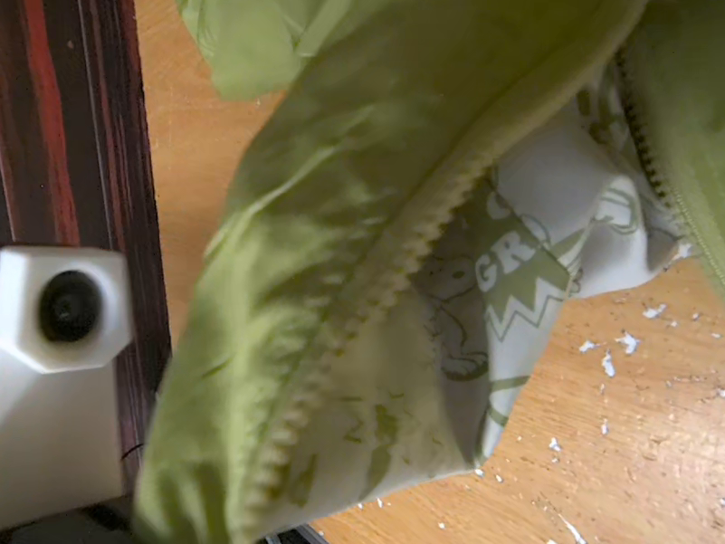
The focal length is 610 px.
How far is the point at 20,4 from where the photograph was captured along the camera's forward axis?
609 millimetres

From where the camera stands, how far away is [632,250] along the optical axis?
0.731ft

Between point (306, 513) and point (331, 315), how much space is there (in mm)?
49

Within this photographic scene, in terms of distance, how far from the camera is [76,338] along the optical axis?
15.7cm

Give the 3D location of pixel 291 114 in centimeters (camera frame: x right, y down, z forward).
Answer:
(-1.6, -3.1, 13.2)

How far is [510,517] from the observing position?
312 millimetres

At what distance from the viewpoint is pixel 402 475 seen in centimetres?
15.9

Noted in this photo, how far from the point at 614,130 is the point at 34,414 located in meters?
0.195

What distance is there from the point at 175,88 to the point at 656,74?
447 millimetres

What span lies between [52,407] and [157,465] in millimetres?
54

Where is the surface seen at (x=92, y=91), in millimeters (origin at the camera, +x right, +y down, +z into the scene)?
(-309, -195, 666)

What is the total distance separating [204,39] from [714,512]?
1.159ft

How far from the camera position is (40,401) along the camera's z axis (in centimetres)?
15.3

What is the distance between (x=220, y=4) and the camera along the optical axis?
355 mm

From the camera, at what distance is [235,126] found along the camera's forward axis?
0.477 m

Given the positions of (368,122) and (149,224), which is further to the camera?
(149,224)

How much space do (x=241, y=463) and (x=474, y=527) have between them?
0.253m

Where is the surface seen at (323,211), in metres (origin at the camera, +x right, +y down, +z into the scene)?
(-0.008, -0.010, 0.120)

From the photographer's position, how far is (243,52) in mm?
352
